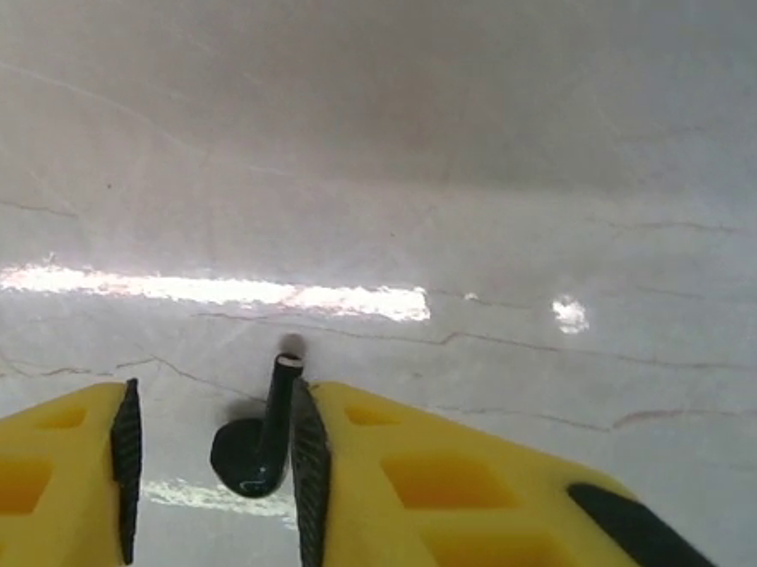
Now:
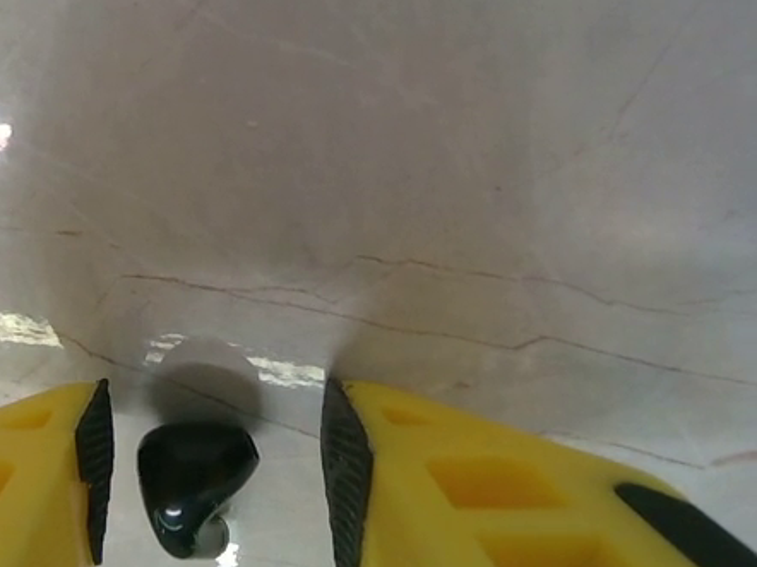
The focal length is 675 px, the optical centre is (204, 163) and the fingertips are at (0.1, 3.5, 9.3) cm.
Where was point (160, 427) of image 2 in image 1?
[226, 420]
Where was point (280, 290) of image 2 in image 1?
[285, 315]
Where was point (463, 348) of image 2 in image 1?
[407, 346]
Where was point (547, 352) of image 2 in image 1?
[462, 344]
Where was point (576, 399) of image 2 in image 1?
[497, 380]
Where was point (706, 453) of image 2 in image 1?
[606, 417]
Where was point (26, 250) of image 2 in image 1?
[136, 304]
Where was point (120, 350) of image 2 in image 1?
[197, 368]
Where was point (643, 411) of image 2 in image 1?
[546, 386]
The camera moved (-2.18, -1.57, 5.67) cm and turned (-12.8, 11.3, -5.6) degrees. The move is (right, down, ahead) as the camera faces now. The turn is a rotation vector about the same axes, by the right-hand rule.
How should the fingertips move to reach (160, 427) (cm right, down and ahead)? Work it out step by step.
Same point in image 1: (226, 420)
Lens distortion: small
Without the rotation = (226, 420) rotated by (12.8, -11.3, 5.6) degrees = (77, 255)
Disparity in y = 255 - 427 = -172 px
Pixels from centre = 255 - 163 = 92 px
Depth = (focal length * move down - pixels from centre * move ahead) / disparity = (675 * (-1.57) - 92 * 5.67) / (-172) = (-1059.75 - 521.64) / (-172) = -1581.39 / (-172) = 9.2 cm
Right of the camera = (x - centre x) * depth / focal length = (160 - 204) * 9.2 / 675 = -0.6 cm
Down from the camera = (y - centre y) * depth / focal length = (427 - 163) * 9.2 / 675 = 3.6 cm
From the fingertips = (right, down, depth) - fingertips = (-0.6, 3.6, 9.2) - (0.1, 3.5, 9.3) = (-0.7, 0.1, -0.1) cm
Would closing now pinch that exact spot? yes
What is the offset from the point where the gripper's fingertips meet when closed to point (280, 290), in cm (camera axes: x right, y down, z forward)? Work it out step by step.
Same point in image 1: (285, 315)
Lens distortion: small
Without the rotation = (285, 315) rotated by (12.8, -11.3, 5.6) degrees = (143, 162)
Disparity in x = 143 - 280 = -137 px
Pixels from centre = 143 - 204 = -61 px
Depth = (focal length * move right - pixels from centre * move ahead) / disparity = (675 * (-2.18) - (-61) * 5.67) / (-137) = (-1471.5 - (-345.87)) / (-137) = -1125.63 / (-137) = 8.2 cm
Right of the camera = (x - centre x) * depth / focal length = (280 - 204) * 8.2 / 675 = 0.9 cm
Down from the camera = (y - centre y) * depth / focal length = (290 - 163) * 8.2 / 675 = 1.5 cm
From the fingertips = (right, down, depth) - fingertips = (0.9, 1.5, 8.2) - (0.1, 3.5, 9.3) = (0.8, -2.0, -1.1) cm
Would closing now pinch that exact spot? no
